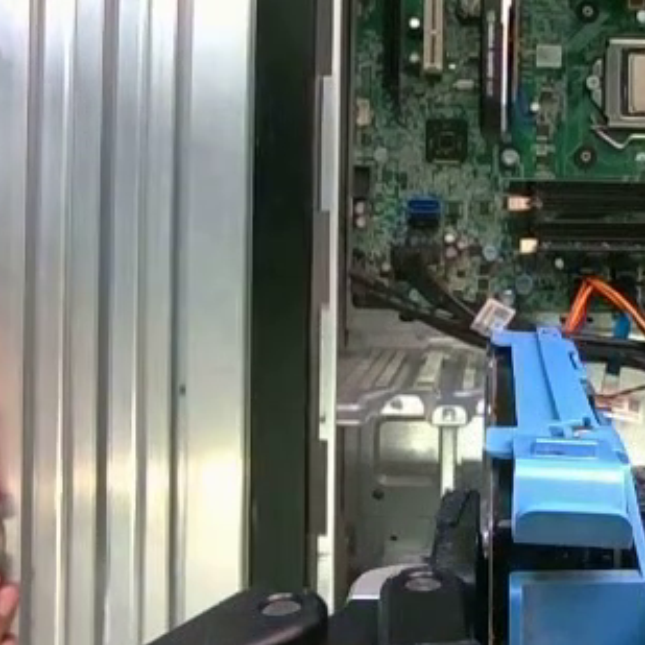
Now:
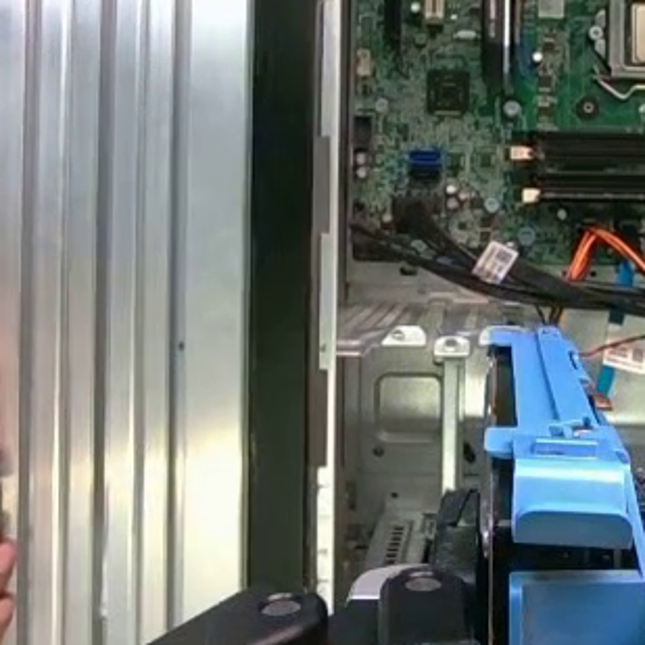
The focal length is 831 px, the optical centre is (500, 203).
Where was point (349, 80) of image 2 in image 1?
[348, 129]
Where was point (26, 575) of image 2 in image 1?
[29, 615]
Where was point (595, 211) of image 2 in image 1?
[593, 260]
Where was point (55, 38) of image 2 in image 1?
[57, 86]
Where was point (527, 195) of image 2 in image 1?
[524, 244]
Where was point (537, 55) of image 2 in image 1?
[534, 104]
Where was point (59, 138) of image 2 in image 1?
[61, 184]
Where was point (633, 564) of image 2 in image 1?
on the gripper
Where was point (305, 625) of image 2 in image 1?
on the gripper
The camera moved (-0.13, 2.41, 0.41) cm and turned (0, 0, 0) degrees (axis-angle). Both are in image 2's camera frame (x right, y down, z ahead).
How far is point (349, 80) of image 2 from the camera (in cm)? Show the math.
In image 1: (348, 129)
Lens distortion: small
Without the rotation = (348, 129) rotated by (0, 0, 0) degrees = (348, 129)
Disparity in y = 129 − 80 = 49 px
Pixels from centre = 129 − 203 = -74 px
Depth = (focal length × move down − pixels from centre × move ahead) / disparity = (831 × 2.41 − (-74) × 0.41) / 49 = (2002.71 − (-30.34)) / 49 = 2033.05 / 49 = 41.5 cm
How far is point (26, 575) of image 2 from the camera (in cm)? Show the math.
In image 1: (29, 615)
Lens distortion: too large to triangulate
Depth by eye ≈ 43.9 cm
